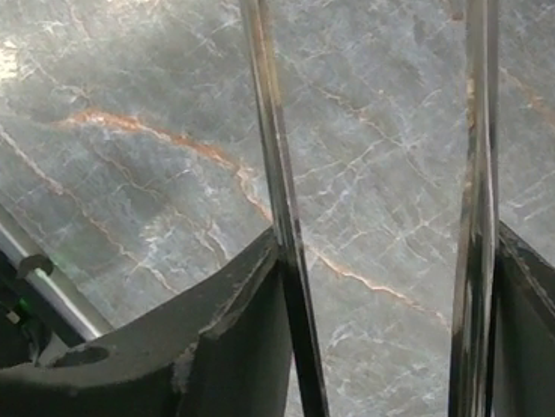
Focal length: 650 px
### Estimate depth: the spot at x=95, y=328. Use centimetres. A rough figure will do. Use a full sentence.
In this image, the depth of the spot at x=95, y=328 is roughly 38 centimetres.

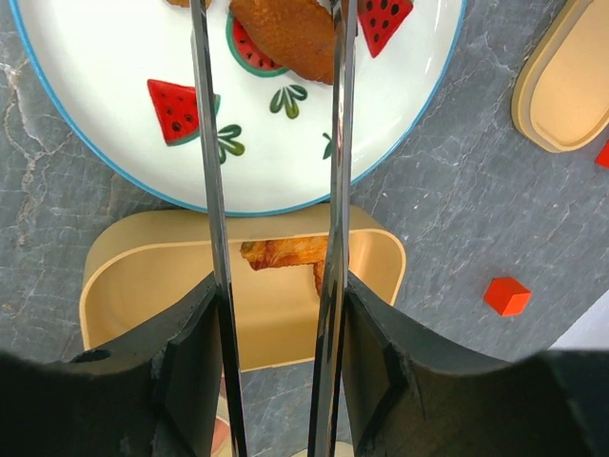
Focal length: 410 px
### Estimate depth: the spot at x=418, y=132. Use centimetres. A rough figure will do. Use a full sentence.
In this image, the depth of the spot at x=418, y=132 is roughly 27 centimetres.

